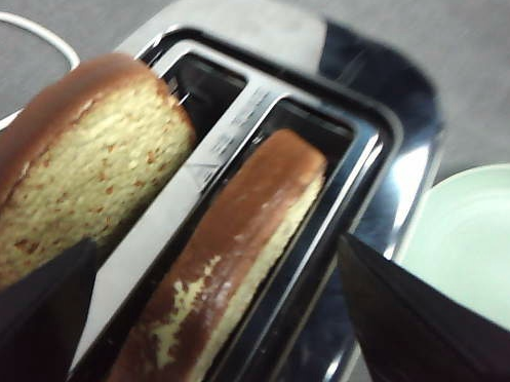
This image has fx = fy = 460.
Query: What lateral correction lines the TCP up with the plate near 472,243 in metres? Round it.
Result: 0.19 metres to the right.
Query: The plate — how far ahead of the fingertips along the approach axis in metres? Round it.
Result: 0.19 metres.
Query: Operator check: the bread near 93,146 left or right of TCP?
Result: Left.
Query: Along the line the hand is pointing, how far ahead of the fingertips does the bread near 93,146 lie in metres? Round it.
Result: 0.05 metres.
